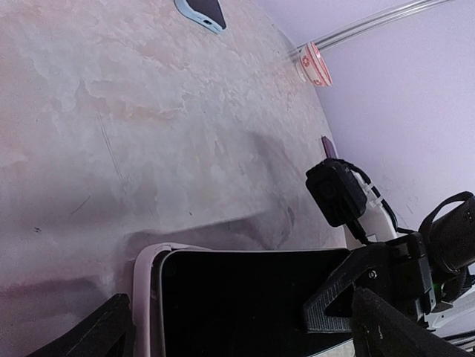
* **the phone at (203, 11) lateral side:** left
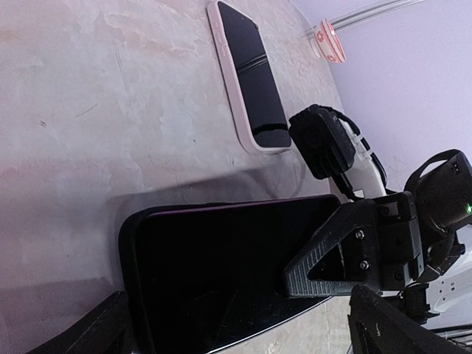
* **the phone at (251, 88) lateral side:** right
